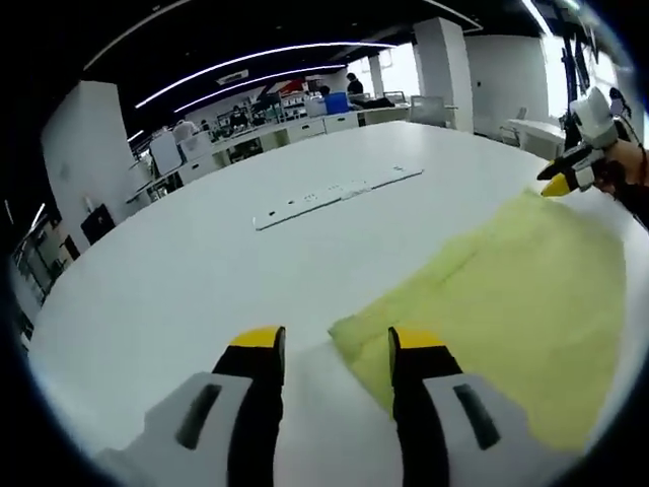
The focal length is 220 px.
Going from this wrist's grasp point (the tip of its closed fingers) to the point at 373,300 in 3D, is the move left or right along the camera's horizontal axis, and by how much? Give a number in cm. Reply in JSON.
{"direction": "right", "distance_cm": 3.2}

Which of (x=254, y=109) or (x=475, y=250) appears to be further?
(x=254, y=109)

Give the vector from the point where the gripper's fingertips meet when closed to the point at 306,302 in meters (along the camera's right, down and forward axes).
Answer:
(-0.020, 0.001, 0.042)

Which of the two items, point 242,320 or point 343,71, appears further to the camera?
point 343,71

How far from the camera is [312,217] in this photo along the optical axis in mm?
275

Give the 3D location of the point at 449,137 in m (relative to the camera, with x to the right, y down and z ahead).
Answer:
(0.366, -0.321, 0.553)

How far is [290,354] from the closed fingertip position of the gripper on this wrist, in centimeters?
4.0

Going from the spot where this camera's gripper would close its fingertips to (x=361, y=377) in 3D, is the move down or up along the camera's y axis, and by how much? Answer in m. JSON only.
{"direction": "down", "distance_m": 0.033}

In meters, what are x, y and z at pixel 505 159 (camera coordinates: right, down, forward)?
(0.409, -0.189, 0.363)

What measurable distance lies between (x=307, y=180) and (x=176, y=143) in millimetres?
2013

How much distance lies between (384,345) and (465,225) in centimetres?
16.3

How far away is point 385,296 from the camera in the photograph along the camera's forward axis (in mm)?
154

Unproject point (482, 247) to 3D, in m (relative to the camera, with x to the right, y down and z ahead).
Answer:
(0.141, 0.008, 0.169)

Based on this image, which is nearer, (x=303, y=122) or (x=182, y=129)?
(x=303, y=122)

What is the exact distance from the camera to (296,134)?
6.362ft

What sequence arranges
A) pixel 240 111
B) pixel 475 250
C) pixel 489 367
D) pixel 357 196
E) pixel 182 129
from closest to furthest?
pixel 489 367 < pixel 475 250 < pixel 357 196 < pixel 182 129 < pixel 240 111

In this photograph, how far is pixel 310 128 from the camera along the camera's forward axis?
6.452 ft

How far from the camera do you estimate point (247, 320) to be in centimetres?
15.9

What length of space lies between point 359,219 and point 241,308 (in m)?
0.162

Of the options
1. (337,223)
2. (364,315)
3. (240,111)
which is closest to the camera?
(364,315)

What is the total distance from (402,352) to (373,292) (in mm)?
79

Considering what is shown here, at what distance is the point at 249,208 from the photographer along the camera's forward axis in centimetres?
33.9

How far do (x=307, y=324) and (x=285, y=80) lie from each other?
23.785 ft

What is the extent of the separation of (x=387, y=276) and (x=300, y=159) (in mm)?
452

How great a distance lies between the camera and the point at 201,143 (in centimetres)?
162.3

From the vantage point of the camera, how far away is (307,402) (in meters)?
0.101

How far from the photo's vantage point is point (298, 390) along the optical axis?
0.354ft
